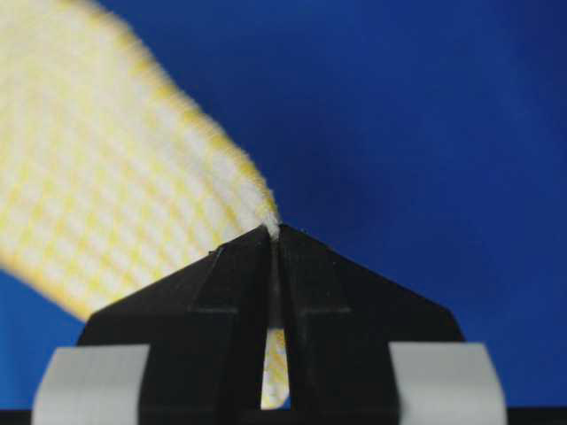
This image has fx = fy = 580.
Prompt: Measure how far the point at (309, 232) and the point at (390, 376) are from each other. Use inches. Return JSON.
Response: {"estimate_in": 8.0}

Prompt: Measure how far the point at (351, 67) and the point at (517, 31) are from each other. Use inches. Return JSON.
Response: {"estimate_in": 3.6}

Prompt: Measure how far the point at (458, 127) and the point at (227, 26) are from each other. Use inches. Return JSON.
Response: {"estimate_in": 5.3}

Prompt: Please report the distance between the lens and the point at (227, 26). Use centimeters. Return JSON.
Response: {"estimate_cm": 31.3}

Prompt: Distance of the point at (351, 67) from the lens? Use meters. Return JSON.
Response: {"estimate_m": 0.305}

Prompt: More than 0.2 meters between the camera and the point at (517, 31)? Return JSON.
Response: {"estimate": true}

